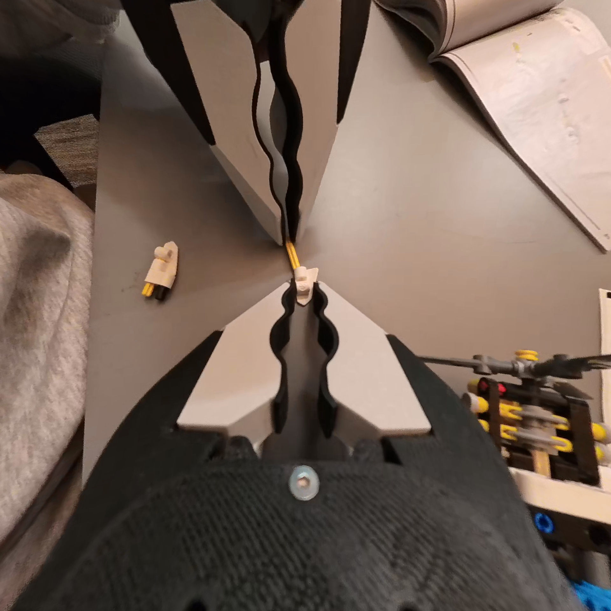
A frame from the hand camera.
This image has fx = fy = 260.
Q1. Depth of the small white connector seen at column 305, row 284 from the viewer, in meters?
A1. 0.152 meters, roughly.

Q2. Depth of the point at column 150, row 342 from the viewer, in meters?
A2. 0.147 meters, roughly.

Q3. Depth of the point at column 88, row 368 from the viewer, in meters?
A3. 0.142 meters, roughly.

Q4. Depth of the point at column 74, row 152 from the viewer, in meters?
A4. 1.026 meters, roughly.

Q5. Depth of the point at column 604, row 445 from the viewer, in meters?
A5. 0.100 meters, roughly.

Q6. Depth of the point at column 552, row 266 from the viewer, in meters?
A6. 0.163 meters, roughly.

